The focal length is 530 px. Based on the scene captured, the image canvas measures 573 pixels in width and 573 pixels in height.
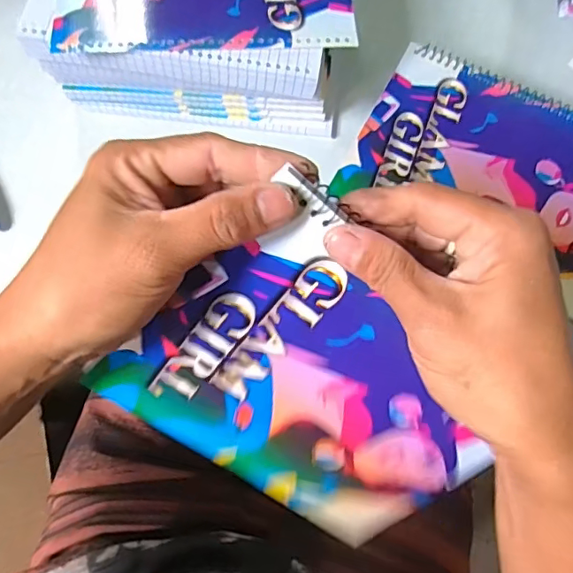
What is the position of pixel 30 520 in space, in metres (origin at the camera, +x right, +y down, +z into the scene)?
(-0.253, 0.232, 0.522)

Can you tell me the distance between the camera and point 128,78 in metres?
0.38

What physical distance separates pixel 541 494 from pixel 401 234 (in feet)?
0.36

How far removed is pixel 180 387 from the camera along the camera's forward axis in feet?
0.85

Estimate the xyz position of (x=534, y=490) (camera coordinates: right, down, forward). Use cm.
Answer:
(9.1, 7.5, 19.3)

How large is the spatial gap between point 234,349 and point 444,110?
0.26 metres

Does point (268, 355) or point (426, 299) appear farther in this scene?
point (268, 355)

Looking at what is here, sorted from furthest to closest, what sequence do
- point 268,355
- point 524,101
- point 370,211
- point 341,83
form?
point 341,83 > point 524,101 > point 268,355 > point 370,211

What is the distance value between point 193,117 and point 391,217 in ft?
0.85

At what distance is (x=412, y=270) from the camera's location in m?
0.20

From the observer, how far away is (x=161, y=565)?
1.250ft

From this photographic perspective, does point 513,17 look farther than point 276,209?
Yes

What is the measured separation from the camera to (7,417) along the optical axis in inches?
9.16

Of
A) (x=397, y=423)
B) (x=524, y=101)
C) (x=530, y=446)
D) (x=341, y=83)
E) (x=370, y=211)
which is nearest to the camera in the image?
(x=530, y=446)

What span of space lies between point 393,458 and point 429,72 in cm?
28.3

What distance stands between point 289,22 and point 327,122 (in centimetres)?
8.4

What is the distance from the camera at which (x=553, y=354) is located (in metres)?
0.17

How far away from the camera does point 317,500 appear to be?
1.012 feet

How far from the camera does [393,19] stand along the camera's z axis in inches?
17.74

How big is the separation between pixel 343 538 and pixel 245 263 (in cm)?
20.1

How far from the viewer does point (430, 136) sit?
1.268 feet

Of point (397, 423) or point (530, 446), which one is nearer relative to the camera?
point (530, 446)

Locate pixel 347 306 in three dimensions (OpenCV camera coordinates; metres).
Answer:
(0.027, 0.009, 0.232)
